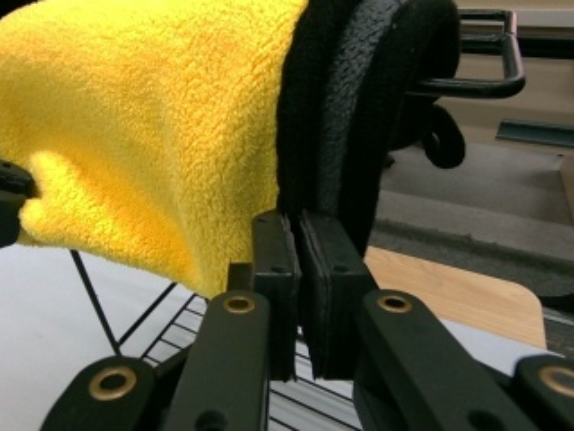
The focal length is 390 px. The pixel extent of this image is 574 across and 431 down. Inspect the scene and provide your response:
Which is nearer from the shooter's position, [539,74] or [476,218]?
[539,74]

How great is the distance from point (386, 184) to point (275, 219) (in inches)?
65.43

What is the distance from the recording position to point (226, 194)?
0.11 meters

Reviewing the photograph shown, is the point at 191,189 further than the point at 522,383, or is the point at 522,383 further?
the point at 191,189

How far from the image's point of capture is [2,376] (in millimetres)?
315

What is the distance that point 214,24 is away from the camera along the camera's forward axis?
0.376 feet

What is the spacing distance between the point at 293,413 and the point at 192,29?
27.7cm

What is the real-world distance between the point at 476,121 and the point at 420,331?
137.2cm

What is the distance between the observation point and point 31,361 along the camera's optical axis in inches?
12.88

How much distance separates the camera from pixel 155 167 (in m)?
0.14

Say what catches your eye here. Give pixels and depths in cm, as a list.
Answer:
- black cloth [361, 88]: 11.1 cm

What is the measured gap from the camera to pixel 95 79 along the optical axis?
13.1 centimetres

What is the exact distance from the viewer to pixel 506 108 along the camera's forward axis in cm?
121.4

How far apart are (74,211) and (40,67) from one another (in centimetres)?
5.5

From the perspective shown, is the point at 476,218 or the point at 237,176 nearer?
the point at 237,176

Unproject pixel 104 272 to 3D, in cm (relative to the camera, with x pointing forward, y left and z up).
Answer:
(41.8, 20.2, -6.3)

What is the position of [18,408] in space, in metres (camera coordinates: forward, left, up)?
(0.294, 0.214, -0.155)

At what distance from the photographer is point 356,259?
0.08 m
